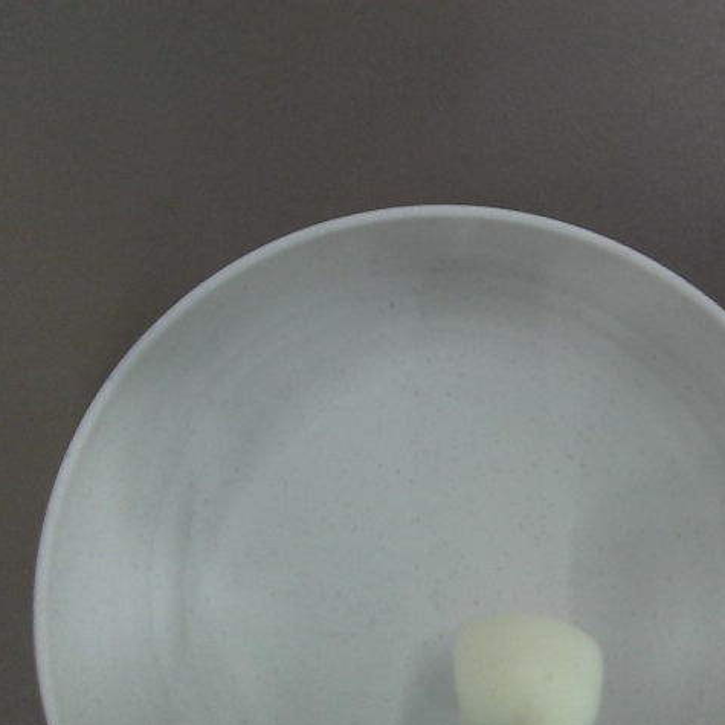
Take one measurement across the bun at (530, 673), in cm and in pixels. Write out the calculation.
Real span ≈ 3.8 cm
Endpoints: (455, 673), (603, 673)
Apparent span = 603 - 455 = 148 px
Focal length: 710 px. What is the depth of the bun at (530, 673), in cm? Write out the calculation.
Depth = focal length * real span / apparent span = 710 * 3.8 / 148 = 18.2 cm
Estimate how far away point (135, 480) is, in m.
0.182
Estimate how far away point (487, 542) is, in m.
0.188
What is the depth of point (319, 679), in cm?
19.1
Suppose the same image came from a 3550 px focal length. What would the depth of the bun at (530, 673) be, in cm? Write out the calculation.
Depth = focal length * real span / apparent span = 3550 * 3.8 / 148 = 91.1 cm
